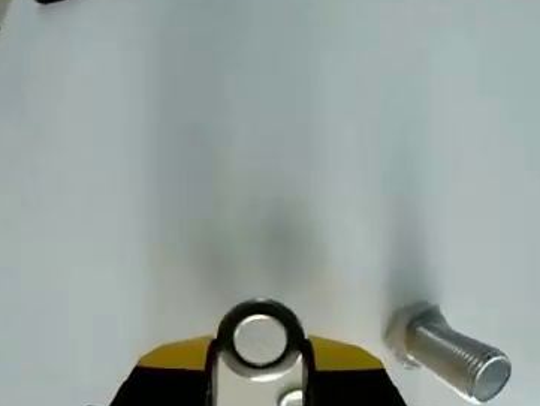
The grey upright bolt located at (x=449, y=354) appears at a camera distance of 0.089 metres.
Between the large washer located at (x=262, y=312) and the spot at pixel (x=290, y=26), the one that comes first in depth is the large washer located at (x=262, y=312).
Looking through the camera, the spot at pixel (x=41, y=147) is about 0.149 metres away.
